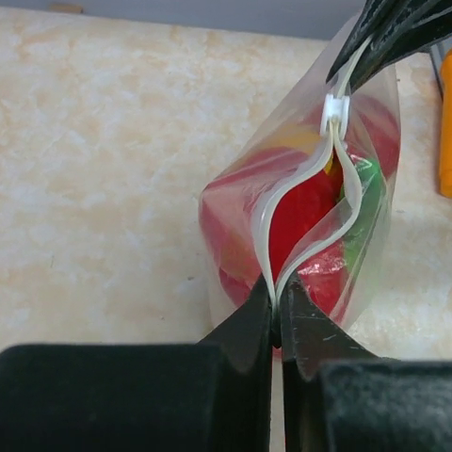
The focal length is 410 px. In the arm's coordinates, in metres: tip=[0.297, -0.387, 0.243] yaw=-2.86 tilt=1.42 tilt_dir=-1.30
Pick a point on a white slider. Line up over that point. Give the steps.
White slider: pixel (334, 108)
Spot straight below the gripper: (262, 388)
Offset right in the image ≈ 0.022 m
Offset up in the image ≈ 0.069 m
Image right, in the arm's axes = (cos(yaw), sin(yaw)) = (cos(-2.86), sin(-2.86)) = (-0.961, -0.278)
Image up, in the arm's axes = (-sin(yaw), cos(yaw)) = (0.278, -0.961)
Move = offset right × image right + offset up × image up = 0.022 × (-0.961, -0.278) + 0.069 × (0.278, -0.961) = (-0.002, -0.072) m
New position = tip + move = (0.297, -0.387) + (-0.002, -0.072) = (0.295, -0.459) m
Length of the move = √((-0.002)² + (-0.072)²) = 0.072 m
Lined up to begin with (within 0.02 m)? 0.072 ≥ 0.02, so no
